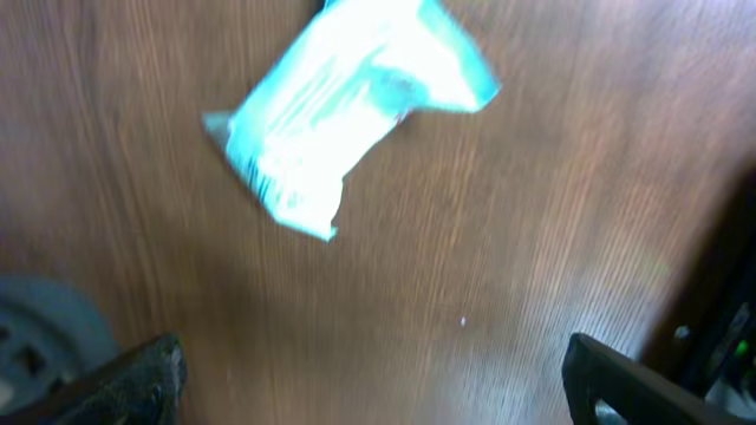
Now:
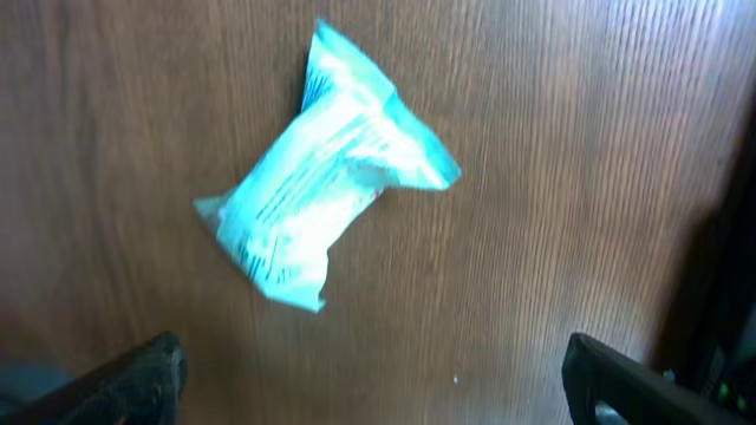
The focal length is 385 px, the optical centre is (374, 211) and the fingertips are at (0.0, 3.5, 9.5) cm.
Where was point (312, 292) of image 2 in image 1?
[324, 220]
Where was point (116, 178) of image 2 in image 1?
[118, 85]
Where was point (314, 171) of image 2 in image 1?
[335, 81]
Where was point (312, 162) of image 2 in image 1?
[333, 70]
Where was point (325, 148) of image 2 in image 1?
[349, 52]
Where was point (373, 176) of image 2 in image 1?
[399, 94]
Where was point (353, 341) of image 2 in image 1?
[362, 275]
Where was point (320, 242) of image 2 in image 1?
[336, 166]
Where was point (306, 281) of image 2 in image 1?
[318, 210]
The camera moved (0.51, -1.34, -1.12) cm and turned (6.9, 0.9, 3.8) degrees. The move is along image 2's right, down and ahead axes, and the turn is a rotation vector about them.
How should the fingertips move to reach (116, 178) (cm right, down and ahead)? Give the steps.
Same point in image 1: (118, 85)
Lens distortion: small
Without the rotation = (118, 85) rotated by (-6.9, -0.9, -3.8) degrees = (111, 150)
Parallax in y = 150 - 178 = -28 px
Pixels from centre = 150 - 211 = -61 px
Depth = (focal length · move down - pixels from centre · move ahead) / parallax = (385 · (-1.34) - (-61) · (-1.12)) / (-28) = (-515.9 - 68.32) / (-28) = -584.22 / (-28) = 20.9 cm
Right of the camera ≈ -14.2 cm
Down from the camera ≈ -1.8 cm
Offset = (right, down, depth) - fingertips = (-14.2, -1.8, 20.9) - (0.0, 3.5, 9.5) = (-14.2, -5.3, 11.4) cm
Between the fingers? no
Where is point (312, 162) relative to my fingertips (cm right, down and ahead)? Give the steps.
Same point in image 1: (333, 70)
Lens distortion: small
Without the rotation = (333, 70) rotated by (-6.9, -0.9, -3.8) degrees = (321, 123)
Parallax in y = 123 - 162 = -39 px
Pixels from centre = 123 - 211 = -88 px
Depth = (focal length · move down - pixels from centre · move ahead) / parallax = (385 · (-1.34) - (-88) · (-1.12)) / (-39) = (-515.9 - 98.56) / (-39) = -614.46 / (-39) = 15.8 cm
Right of the camera = (x - centre x) · depth / focal length = (312 - 374) · 15.8 / 385 = -2.5 cm
Down from the camera = (y - centre y) · depth / focal length = (162 - 211) · 15.8 / 385 = -2.0 cm
Offset = (right, down, depth) - fingertips = (-2.5, -2.0, 15.8) - (0.0, 3.5, 9.5) = (-2.5, -5.5, 6.3) cm
Between the fingers? no
